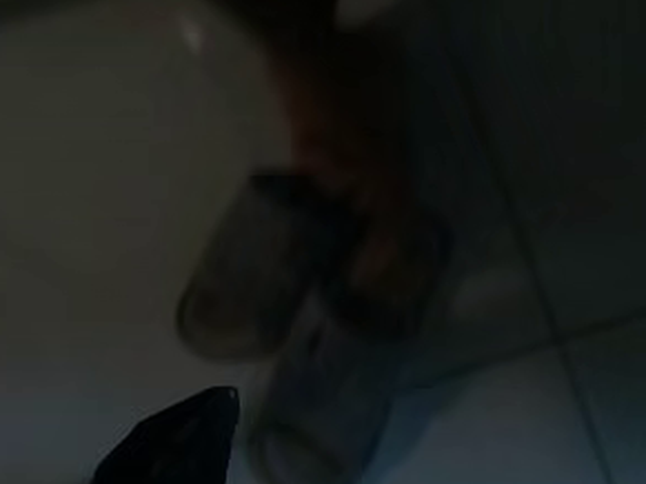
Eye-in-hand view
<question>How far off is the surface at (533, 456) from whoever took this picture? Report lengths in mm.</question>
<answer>695 mm</answer>
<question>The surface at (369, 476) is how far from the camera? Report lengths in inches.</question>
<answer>28.1 in</answer>
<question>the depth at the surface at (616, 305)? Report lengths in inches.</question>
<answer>28.9 in</answer>
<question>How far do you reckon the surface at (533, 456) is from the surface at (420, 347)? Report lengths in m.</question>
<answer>0.129 m</answer>
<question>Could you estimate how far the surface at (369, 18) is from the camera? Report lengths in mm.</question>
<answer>910 mm</answer>
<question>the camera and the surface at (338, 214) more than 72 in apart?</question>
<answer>no</answer>
